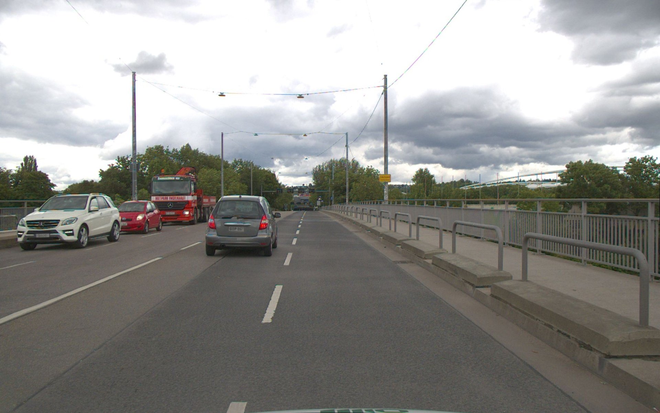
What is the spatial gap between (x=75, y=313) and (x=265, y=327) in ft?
8.73

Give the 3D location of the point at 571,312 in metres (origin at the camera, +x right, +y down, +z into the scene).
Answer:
(2.61, 1.15, 6.14)

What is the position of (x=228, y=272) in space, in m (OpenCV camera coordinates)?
(-2.31, 1.41, 11.95)

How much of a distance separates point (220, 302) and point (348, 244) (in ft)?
38.1

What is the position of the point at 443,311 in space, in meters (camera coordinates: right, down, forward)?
(1.56, 1.49, 8.00)

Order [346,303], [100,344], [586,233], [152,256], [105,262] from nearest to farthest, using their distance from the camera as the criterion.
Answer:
[100,344] → [346,303] → [586,233] → [105,262] → [152,256]

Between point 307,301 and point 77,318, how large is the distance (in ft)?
10.6

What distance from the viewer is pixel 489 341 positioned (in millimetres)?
6414

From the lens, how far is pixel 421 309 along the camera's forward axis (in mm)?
8161

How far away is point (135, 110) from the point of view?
4324 cm

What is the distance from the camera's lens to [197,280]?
1070cm

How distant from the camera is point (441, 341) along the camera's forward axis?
20.8 ft

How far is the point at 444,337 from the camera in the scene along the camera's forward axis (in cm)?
648

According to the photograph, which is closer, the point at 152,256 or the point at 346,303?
the point at 346,303

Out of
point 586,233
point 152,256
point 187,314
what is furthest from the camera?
point 152,256

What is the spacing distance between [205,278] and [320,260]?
165 inches

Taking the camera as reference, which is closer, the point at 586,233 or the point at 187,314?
the point at 187,314

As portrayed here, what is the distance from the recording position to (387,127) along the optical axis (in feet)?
145

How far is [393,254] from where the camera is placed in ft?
54.1

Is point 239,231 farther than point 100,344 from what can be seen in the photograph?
Yes

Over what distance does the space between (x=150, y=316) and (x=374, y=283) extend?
461 centimetres

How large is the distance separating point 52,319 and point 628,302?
7.68 m

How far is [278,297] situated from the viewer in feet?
29.5
